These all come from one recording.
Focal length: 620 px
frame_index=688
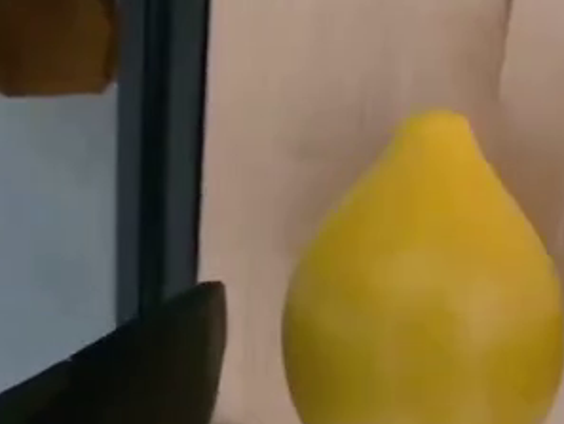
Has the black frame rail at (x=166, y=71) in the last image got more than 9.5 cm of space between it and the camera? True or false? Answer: true
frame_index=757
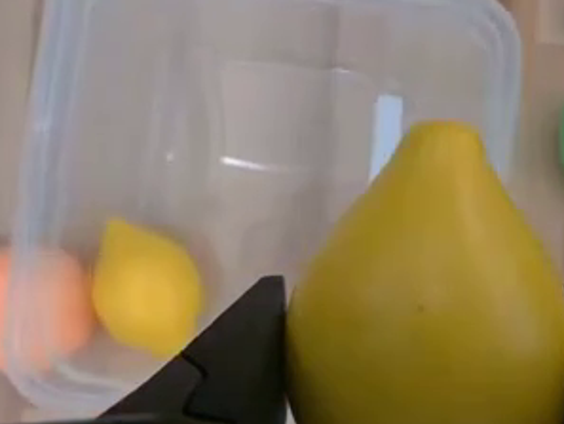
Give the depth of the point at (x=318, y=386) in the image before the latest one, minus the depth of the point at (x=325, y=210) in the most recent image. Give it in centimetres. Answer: -19.5 cm
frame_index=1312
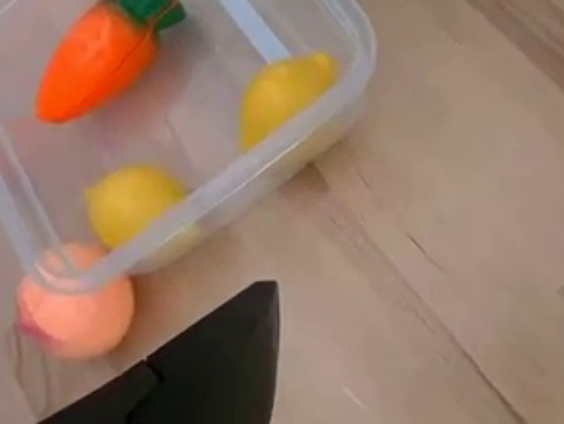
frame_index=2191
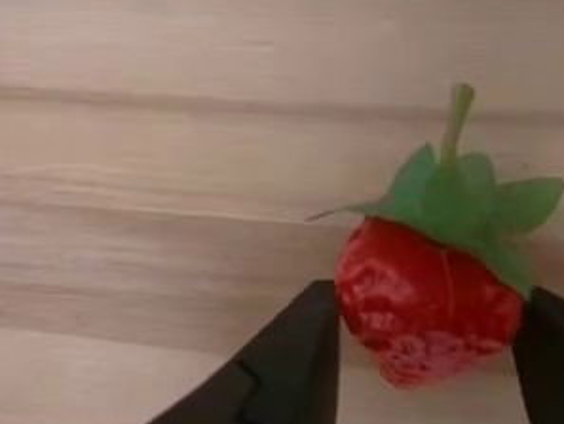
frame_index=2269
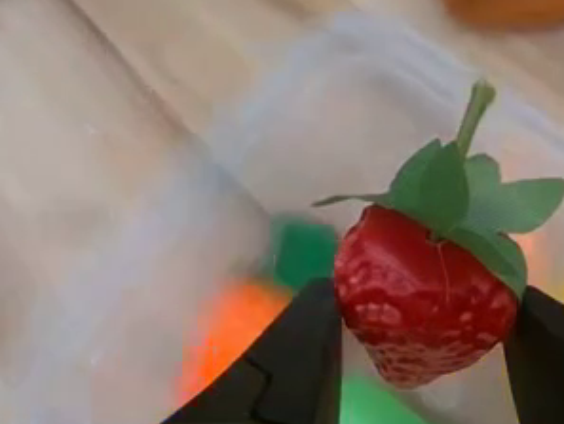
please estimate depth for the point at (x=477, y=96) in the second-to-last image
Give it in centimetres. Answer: 11.7 cm
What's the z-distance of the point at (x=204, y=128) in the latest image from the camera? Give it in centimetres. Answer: 28.9 cm
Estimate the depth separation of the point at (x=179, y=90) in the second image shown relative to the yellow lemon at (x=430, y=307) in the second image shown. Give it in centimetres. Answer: 21.2 cm
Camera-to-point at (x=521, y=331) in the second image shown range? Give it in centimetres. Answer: 7.8 cm
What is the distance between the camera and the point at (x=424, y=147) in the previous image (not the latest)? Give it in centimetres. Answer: 11.6 cm
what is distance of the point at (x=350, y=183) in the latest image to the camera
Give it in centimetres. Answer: 25.1 cm
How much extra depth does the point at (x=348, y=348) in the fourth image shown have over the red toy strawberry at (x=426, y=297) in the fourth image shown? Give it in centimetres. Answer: 3.2 cm
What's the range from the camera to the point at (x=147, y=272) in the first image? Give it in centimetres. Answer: 13.3 cm
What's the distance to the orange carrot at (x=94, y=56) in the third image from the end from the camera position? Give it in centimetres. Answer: 31.4 cm
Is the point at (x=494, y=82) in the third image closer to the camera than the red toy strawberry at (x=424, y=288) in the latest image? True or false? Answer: false
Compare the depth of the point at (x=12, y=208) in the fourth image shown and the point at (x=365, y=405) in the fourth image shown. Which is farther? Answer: the point at (x=12, y=208) in the fourth image shown
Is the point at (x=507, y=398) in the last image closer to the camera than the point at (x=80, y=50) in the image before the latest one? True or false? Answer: false
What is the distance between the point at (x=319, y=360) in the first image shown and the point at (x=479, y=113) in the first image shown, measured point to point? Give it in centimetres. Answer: 4.9 cm
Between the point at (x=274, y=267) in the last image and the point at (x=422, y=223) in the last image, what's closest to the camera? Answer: the point at (x=422, y=223) in the last image
